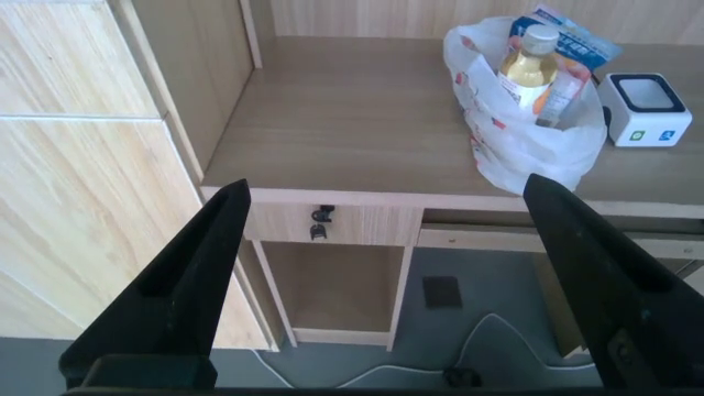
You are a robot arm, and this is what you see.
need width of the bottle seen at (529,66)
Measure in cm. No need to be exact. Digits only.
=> 7
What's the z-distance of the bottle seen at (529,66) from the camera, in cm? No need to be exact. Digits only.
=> 45
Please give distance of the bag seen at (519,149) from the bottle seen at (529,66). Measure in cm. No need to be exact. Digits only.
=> 10
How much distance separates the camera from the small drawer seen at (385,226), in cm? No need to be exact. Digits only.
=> 57
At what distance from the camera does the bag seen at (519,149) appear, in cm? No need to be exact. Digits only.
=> 46
